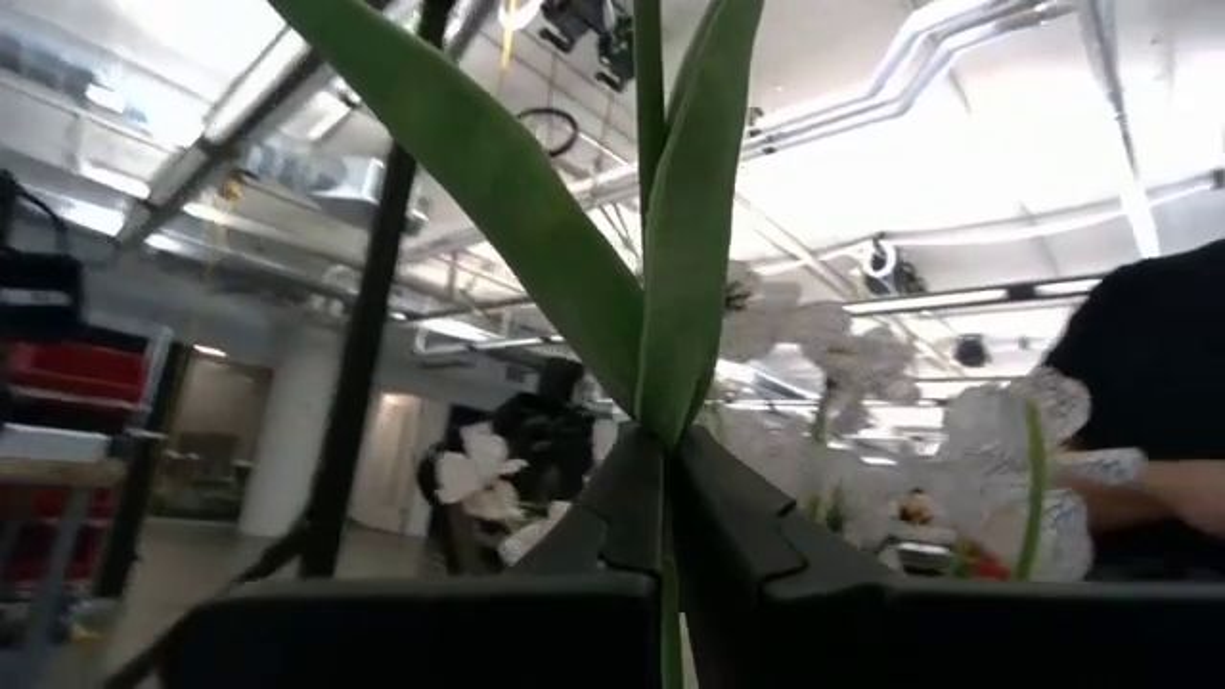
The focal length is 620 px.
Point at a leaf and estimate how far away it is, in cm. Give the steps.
Position in the image: (448, 123)
Edge pixels: (456, 199), (529, 135)
Apparent size = sqrt((529 - 456)**2 + (199 - 135)**2) = 97 px
Real size ~ 1.6 cm
Depth = focal length * real size / apparent size = 620 * 1.6 / 97 = 10.2 cm
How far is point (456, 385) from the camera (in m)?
5.252
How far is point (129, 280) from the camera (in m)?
4.168
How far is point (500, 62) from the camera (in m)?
2.823
